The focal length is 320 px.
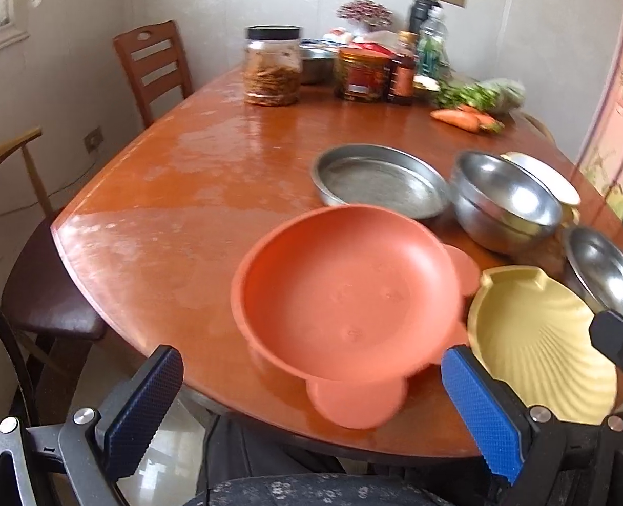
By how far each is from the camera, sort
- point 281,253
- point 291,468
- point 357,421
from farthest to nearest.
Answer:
point 291,468, point 281,253, point 357,421

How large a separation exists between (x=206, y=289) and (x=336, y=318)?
0.093m

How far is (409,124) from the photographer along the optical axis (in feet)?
1.571

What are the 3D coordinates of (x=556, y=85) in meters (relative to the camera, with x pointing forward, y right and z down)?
(1.029, 1.203, -0.831)

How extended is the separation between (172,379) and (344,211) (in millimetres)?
180

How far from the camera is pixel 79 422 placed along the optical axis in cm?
5.8

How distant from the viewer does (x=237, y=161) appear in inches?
13.52

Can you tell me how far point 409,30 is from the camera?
720 mm

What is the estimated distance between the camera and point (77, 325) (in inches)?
19.92

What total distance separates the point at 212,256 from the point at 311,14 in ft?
4.014

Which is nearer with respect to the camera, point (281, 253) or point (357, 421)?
point (357, 421)

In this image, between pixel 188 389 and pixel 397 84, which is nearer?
pixel 188 389

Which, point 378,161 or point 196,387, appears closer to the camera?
point 196,387

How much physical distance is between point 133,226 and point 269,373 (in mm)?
186

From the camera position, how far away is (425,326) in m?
0.185

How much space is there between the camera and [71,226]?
0.819 ft

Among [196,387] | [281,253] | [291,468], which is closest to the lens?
[196,387]

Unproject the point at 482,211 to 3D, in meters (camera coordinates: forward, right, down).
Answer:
(0.225, 0.138, -0.034)

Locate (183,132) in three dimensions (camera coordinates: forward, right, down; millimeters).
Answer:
(401, -184, -173)

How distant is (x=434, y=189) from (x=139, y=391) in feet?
1.047

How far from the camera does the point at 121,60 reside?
0.775 metres

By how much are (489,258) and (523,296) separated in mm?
55

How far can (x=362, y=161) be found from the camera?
13.73 inches
